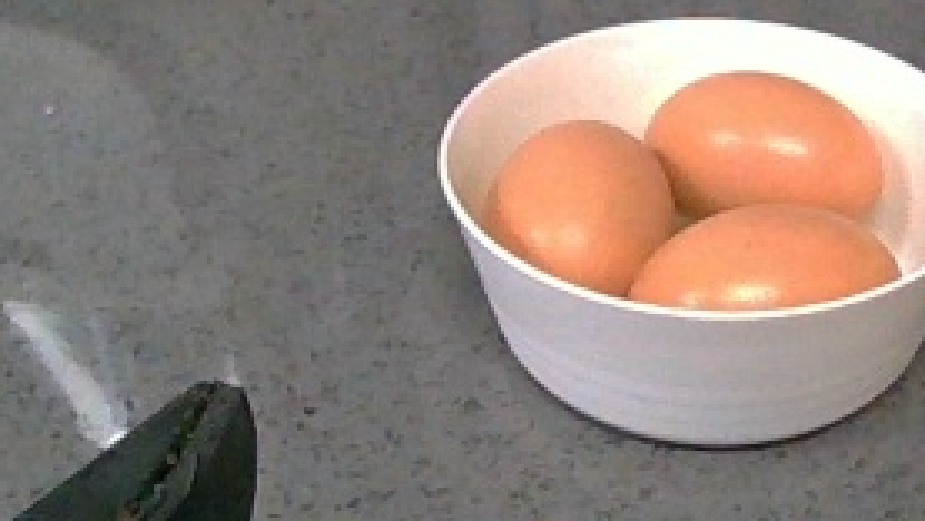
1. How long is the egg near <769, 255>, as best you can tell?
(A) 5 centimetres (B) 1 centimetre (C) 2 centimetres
(A) 5 centimetres
